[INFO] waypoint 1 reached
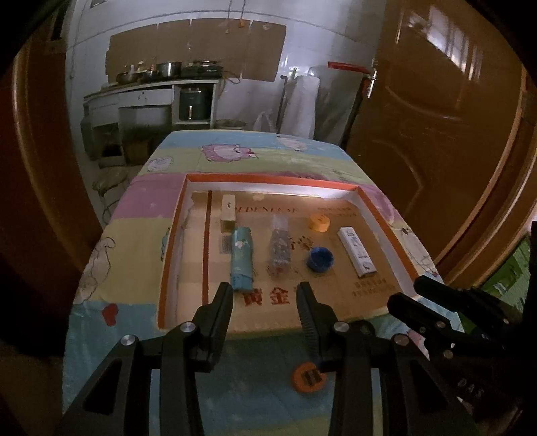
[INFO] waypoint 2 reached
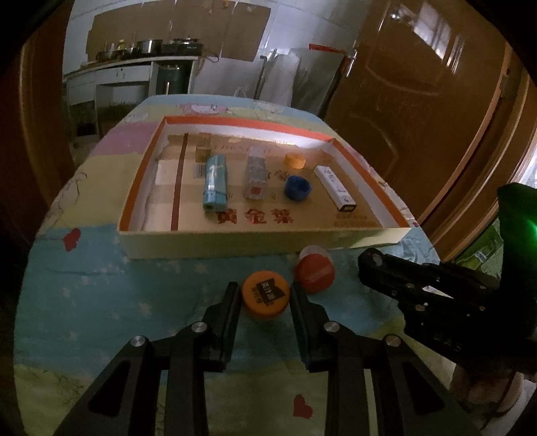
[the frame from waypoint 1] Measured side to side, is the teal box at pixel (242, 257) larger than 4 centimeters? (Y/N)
N

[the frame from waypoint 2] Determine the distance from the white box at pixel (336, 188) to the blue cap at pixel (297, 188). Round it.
The distance from the white box at pixel (336, 188) to the blue cap at pixel (297, 188) is 6 centimeters.

